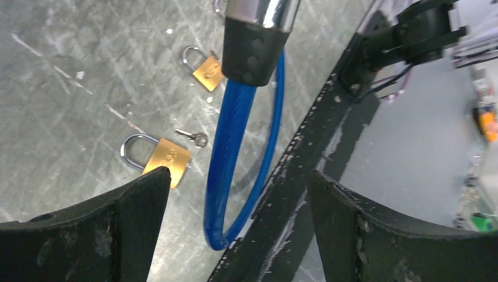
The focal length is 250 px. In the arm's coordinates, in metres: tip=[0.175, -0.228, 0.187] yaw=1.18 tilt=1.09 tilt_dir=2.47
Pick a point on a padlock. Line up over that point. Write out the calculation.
Padlock: pixel (170, 155)
Where the gripper would land: (176, 173)
Offset right in the picture ~ -0.007 m
Offset up in the picture ~ 0.020 m
Picture right, in the arm's axes = (cos(yaw), sin(yaw)) = (cos(1.18), sin(1.18)) = (0.381, 0.925)
Picture up, in the arm's axes = (-sin(yaw), cos(yaw)) = (-0.925, 0.381)
Move = offset right * picture right + offset up * picture up = -0.007 * (0.381, 0.925) + 0.020 * (-0.925, 0.381) = (-0.021, 0.001) m
Goal = tip + move = (0.175, -0.228) + (-0.021, 0.001) = (0.154, -0.227) m
Length of the move = sqrt((-0.021)**2 + 0.001**2) = 0.021 m
Lined up already (within 0.02 m)? 0.021 >= 0.02, so no
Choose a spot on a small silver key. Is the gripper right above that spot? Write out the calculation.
Small silver key: pixel (198, 138)
Where the gripper would land: (176, 173)
Offset right in the picture ~ 0.028 m
Offset up in the picture ~ 0.044 m
Picture right, in the arm's axes = (cos(yaw), sin(yaw)) = (cos(1.18), sin(1.18)) = (0.381, 0.925)
Picture up, in the arm's axes = (-sin(yaw), cos(yaw)) = (-0.925, 0.381)
Move = offset right * picture right + offset up * picture up = 0.028 * (0.381, 0.925) + 0.044 * (-0.925, 0.381) = (-0.030, 0.043) m
Goal = tip + move = (0.175, -0.228) + (-0.030, 0.043) = (0.145, -0.185) m
Length of the move = sqrt((-0.030)**2 + 0.043**2) = 0.052 m
Lined up (within 0.02 m)? 0.052 >= 0.02, so no
